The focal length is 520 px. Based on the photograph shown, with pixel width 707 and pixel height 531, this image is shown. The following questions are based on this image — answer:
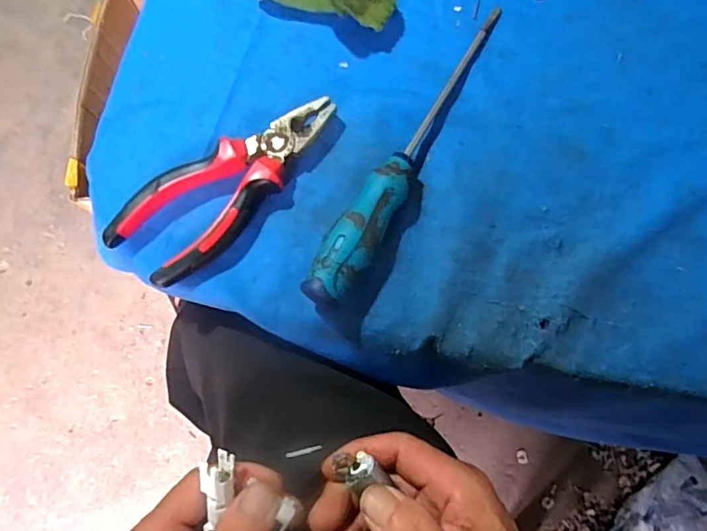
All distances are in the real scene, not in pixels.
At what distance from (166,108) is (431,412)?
0.721 meters

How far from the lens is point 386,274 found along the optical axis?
326 mm

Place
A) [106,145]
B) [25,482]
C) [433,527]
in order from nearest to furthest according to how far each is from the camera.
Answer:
[433,527]
[106,145]
[25,482]

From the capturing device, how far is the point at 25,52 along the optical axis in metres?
1.060

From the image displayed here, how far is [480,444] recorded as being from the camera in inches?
35.83

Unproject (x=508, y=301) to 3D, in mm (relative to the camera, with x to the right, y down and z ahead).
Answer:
(98, 23, 323)

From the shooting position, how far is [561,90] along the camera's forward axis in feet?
1.200

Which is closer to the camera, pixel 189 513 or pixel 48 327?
pixel 189 513

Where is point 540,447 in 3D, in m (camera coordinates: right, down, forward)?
(0.324, 0.315, 0.892)

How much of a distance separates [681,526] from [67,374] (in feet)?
3.503

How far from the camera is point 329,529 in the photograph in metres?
0.290

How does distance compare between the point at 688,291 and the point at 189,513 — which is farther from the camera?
the point at 688,291

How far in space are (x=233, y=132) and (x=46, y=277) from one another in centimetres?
80.0

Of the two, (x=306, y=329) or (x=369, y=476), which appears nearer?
(x=369, y=476)

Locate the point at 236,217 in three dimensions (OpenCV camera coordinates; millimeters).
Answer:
(-72, -30, 320)

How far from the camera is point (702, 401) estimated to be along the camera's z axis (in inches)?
12.38

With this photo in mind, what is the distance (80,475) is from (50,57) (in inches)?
31.71

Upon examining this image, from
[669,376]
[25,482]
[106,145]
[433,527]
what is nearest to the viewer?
[433,527]

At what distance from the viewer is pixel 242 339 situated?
335 mm

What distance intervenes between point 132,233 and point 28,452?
2.571ft

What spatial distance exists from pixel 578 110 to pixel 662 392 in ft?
0.648

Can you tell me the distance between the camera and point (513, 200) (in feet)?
1.123

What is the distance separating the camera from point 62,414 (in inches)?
36.23
